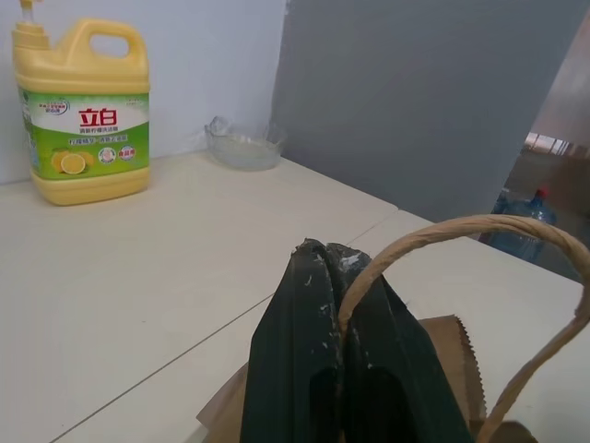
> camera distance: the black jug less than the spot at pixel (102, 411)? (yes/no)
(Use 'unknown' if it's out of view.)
unknown
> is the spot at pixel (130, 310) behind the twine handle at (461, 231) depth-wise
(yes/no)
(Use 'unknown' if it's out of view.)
yes
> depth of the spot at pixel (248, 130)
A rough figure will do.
around 845 mm
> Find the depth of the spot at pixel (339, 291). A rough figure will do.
around 71 mm
